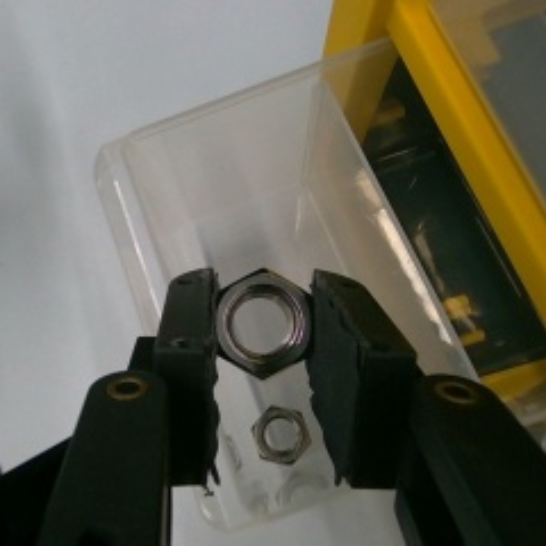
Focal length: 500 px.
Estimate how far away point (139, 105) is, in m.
0.28
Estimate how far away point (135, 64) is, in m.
0.29
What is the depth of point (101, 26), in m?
0.29
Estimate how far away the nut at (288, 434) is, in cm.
19.1
